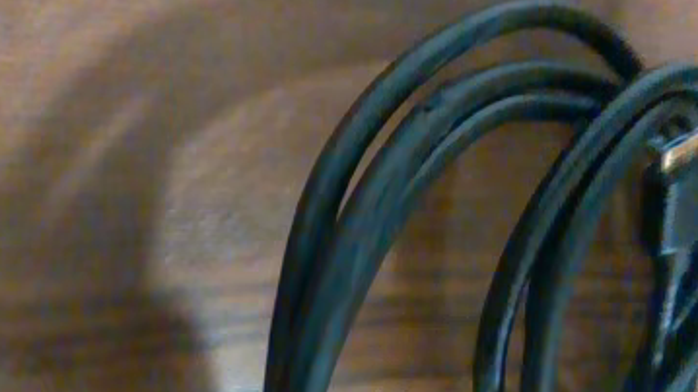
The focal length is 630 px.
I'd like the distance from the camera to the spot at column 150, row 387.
0.098 m or so.
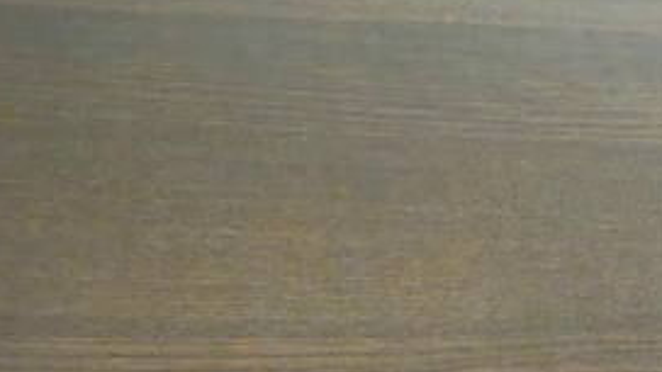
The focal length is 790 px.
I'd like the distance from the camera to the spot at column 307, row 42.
0.520 m or so.
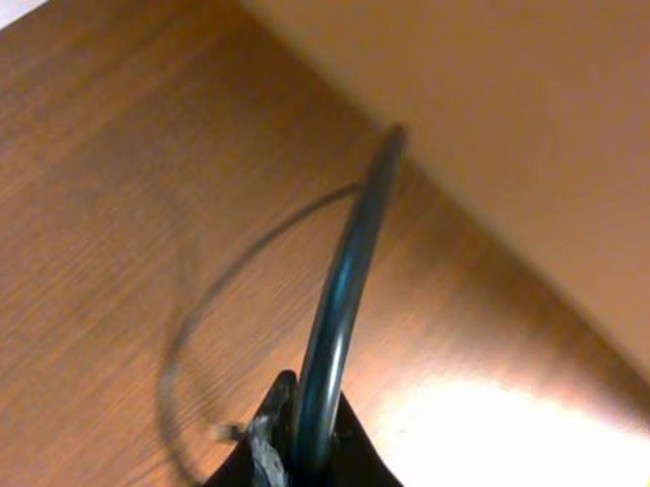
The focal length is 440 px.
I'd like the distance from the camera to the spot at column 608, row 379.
0.492 m or so.
